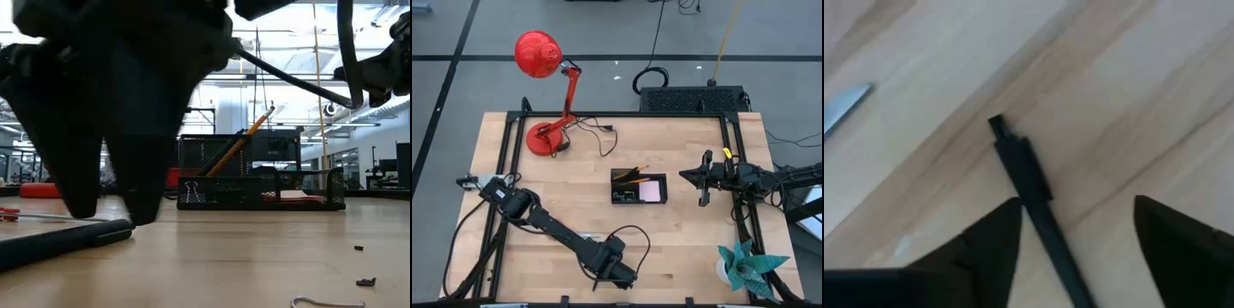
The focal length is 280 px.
Give the two-axis move, ignoring depth, that centers the gripper on the black pen near (1032, 183).
Answer:
1.8 cm left and 0.5 cm up
From the tips of the fingers, how far forward along the approach axis is the black pen near (1032, 183)?
Answer:
1.0 cm
